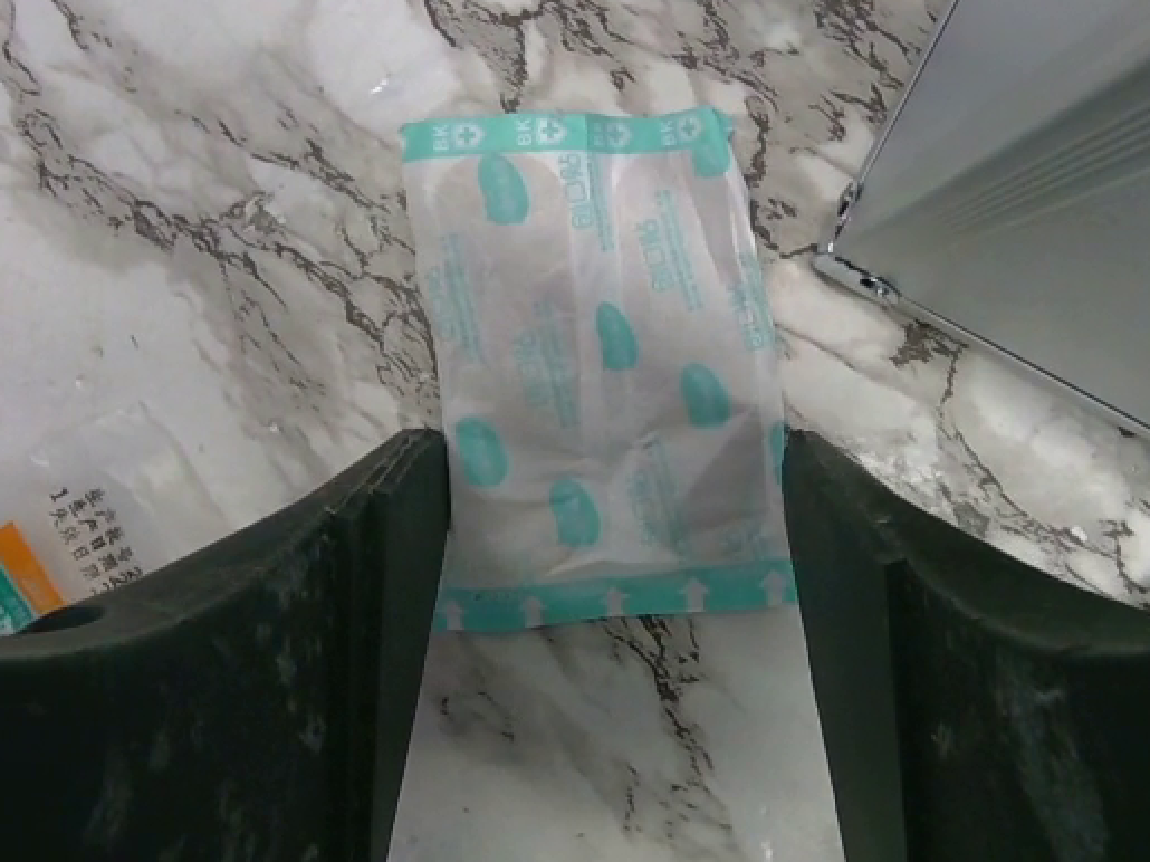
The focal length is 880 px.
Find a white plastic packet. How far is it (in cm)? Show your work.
Location: (586, 253)
Opposite edges: (580, 114), (618, 613)
Span in the image = √((618 - 580)² + (613 - 114)²) = 500 px
True span ≈ 8.7 cm
Distance = focal length × true span / span in the image = 880 × 8.7 / 500 = 15.3 cm
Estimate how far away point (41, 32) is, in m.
0.16
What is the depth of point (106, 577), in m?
0.15
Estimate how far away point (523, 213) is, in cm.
15.0
